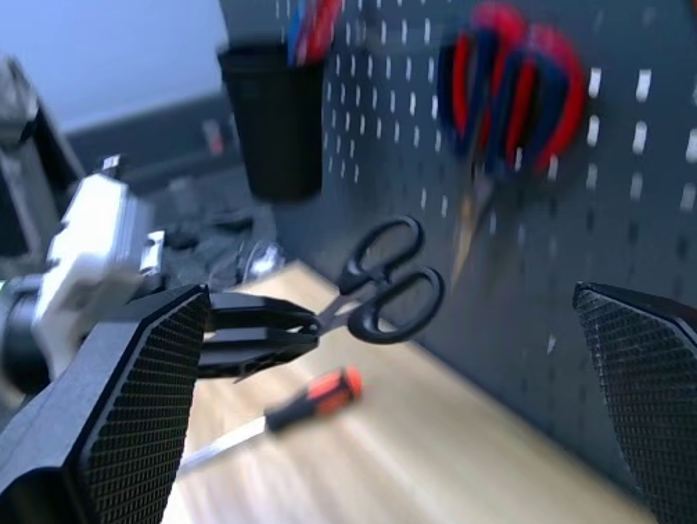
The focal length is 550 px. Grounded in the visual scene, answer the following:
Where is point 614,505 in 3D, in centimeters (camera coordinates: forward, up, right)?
(33.8, -14.9, 16.3)

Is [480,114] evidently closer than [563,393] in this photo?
Yes

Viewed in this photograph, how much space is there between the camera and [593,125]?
0.256 metres

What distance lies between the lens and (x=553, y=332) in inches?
13.32

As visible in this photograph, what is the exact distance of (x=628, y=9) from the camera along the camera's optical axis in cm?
22.2

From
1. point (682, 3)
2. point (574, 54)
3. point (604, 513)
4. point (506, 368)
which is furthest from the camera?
point (506, 368)

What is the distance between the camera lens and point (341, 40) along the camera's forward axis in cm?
41.1

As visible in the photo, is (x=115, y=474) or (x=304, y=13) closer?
(x=115, y=474)

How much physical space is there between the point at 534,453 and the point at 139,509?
1.182ft

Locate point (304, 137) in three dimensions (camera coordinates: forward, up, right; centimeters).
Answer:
(39.0, 8.9, -3.2)

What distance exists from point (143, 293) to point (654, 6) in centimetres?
22.9

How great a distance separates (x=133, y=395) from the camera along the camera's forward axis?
7.1 cm

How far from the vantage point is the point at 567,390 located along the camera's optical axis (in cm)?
35.0

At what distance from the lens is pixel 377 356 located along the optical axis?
19.84 inches

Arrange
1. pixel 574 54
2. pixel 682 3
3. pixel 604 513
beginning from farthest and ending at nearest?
pixel 604 513
pixel 574 54
pixel 682 3

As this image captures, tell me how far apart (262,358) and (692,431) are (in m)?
0.226

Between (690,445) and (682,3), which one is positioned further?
(682,3)

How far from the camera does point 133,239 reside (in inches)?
7.91

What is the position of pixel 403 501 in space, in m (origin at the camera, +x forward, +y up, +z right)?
(0.368, -0.160, 0.037)

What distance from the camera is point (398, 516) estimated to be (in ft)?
1.178

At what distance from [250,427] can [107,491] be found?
0.411 meters

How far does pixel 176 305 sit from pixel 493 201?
0.274m

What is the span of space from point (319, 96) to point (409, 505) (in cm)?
28.8
